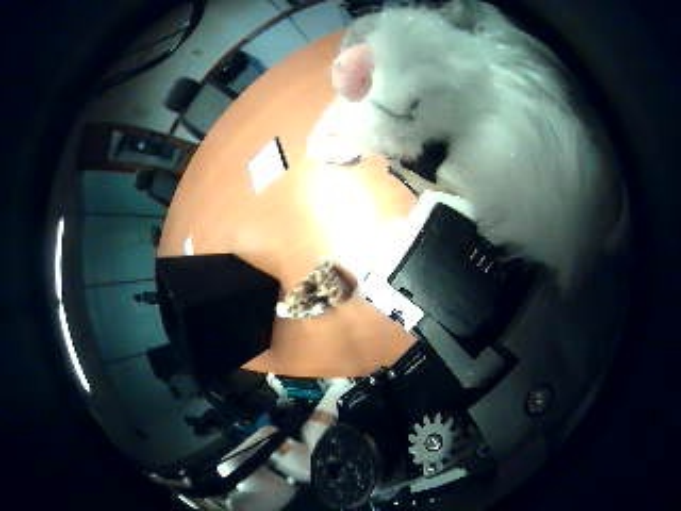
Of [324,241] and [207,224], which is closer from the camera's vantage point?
[324,241]

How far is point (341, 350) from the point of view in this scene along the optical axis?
0.38 m

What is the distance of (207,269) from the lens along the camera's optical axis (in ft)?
1.15

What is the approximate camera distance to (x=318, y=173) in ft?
1.28

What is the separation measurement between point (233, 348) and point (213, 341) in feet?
0.25

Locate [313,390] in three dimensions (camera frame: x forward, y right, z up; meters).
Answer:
(0.472, -0.086, -0.520)

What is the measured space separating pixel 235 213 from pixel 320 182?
369 millimetres

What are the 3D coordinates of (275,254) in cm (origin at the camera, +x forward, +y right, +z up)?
(45.1, -18.0, -1.0)

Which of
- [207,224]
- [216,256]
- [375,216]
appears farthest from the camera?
[207,224]

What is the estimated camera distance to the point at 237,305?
1.034ft

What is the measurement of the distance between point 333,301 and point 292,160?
1.309 feet

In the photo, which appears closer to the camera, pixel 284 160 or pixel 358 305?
pixel 358 305

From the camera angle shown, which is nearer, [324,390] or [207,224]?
[324,390]

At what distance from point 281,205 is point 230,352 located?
42.2 centimetres

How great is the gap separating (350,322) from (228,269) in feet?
1.18

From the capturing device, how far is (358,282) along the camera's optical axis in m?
0.36

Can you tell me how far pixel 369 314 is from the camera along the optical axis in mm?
350

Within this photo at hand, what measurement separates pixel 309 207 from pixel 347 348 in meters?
0.38

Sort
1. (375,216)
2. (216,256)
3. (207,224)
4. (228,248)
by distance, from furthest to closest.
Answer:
(207,224), (228,248), (216,256), (375,216)

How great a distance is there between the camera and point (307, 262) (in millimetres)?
408

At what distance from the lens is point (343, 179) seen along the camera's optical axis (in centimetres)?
36.3

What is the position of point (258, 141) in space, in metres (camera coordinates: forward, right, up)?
(0.482, -0.290, 0.405)

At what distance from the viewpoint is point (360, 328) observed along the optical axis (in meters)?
0.36
